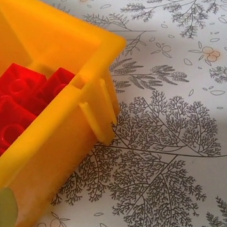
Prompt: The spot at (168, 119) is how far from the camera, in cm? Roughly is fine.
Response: Around 19 centimetres.

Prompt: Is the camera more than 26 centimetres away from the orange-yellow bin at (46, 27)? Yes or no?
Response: No.

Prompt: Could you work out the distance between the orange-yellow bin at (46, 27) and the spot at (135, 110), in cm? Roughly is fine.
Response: Around 9 centimetres.

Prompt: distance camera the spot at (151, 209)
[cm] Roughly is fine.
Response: Around 16 centimetres.

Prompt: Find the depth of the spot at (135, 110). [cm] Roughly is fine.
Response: Around 20 centimetres.

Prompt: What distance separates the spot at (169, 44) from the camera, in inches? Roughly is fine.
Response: Around 9 inches.

